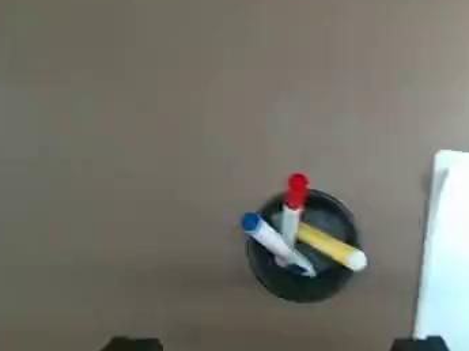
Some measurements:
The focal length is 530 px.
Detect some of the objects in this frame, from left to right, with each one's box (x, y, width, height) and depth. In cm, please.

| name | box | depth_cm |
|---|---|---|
| black pen cup | [246, 189, 114, 114] | 46.7 |
| red-capped marker | [280, 173, 29, 75] | 38.7 |
| yellow marker | [296, 222, 71, 50] | 39.7 |

